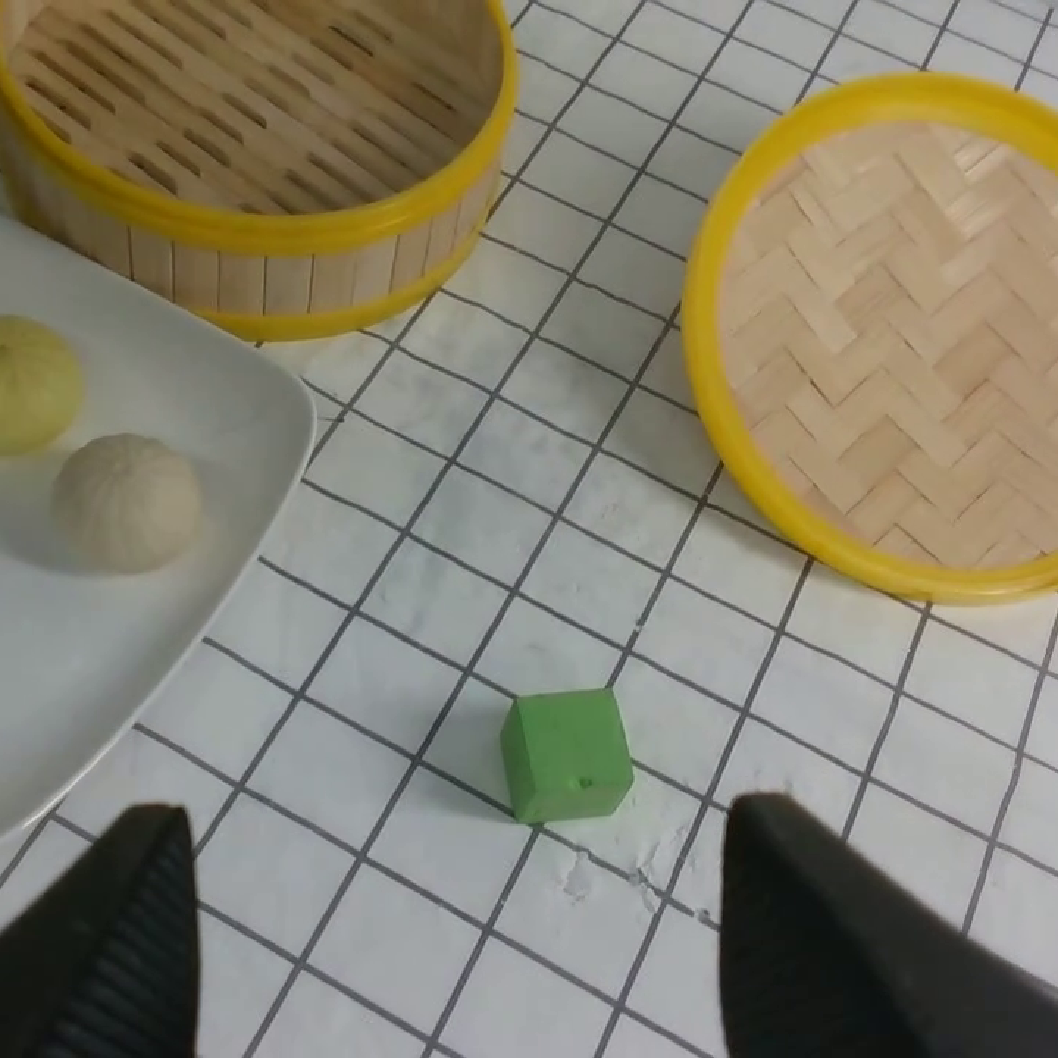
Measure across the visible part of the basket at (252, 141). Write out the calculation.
Real size ~ 20.3 cm
Opposite edges: (2, 170), (498, 170)
Size in pixels = 498 - 2 = 496 px
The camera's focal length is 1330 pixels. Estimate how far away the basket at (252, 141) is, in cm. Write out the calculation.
Distance from the camera = focal length * real size / size in pixels = 1330 * 20.3 / 496 = 54.4 cm
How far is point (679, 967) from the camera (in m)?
0.44
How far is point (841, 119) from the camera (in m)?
0.56
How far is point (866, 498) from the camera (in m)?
0.53
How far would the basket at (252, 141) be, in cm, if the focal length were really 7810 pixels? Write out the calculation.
Distance from the camera = focal length * real size / size in pixels = 7810 * 20.3 / 496 = 319.6 cm
